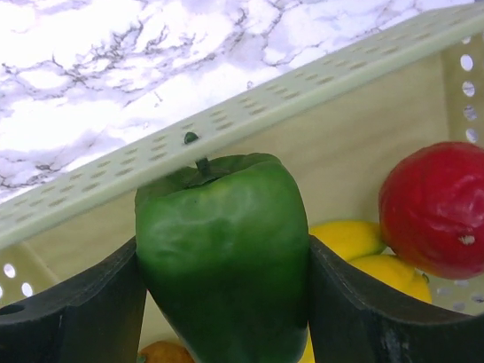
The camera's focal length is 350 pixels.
Along the approach vector, what's the offset from the TCP to the red fruit? Use metres.
=> 0.029
Would you say the red fruit is left or right of the gripper?
=> right
